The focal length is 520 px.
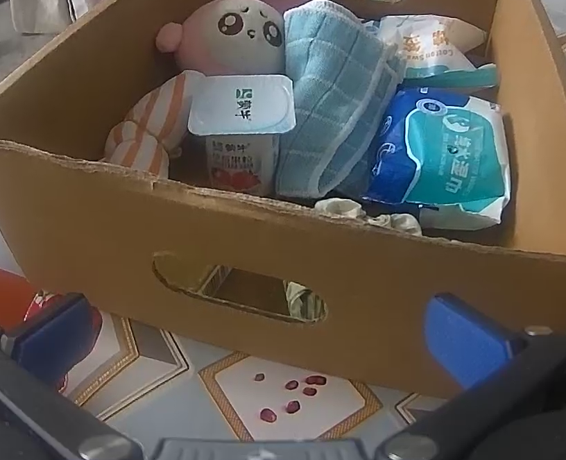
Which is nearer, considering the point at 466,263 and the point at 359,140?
the point at 466,263

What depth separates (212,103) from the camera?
33.2cm

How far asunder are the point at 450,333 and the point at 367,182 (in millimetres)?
213

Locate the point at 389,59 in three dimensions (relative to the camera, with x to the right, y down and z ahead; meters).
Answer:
(0.088, -0.138, 0.402)

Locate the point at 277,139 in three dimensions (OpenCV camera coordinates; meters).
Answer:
(-0.003, -0.058, 0.329)

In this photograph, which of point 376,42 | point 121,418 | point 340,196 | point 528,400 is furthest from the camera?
point 376,42

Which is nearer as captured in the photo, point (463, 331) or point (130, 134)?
point (463, 331)

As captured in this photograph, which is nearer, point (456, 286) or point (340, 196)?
point (456, 286)

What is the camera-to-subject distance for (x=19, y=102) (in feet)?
0.823

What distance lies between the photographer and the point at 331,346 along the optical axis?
24.9cm

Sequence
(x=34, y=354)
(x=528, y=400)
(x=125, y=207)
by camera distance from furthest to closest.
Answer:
(x=125, y=207) > (x=34, y=354) > (x=528, y=400)

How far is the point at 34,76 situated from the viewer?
25.9cm

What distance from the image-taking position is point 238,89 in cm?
33.9

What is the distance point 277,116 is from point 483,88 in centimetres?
18.5

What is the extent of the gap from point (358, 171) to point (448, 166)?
0.065 m

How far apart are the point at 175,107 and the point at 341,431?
233 millimetres

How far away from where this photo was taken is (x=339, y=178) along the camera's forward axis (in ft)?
1.100

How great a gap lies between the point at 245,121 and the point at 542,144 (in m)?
0.180

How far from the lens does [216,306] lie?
251 millimetres

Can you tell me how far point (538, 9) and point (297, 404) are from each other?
1.027ft

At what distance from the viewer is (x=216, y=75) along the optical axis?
1.147ft

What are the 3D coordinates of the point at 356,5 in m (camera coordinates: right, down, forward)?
(0.079, -0.231, 0.497)

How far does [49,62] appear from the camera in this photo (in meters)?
0.269
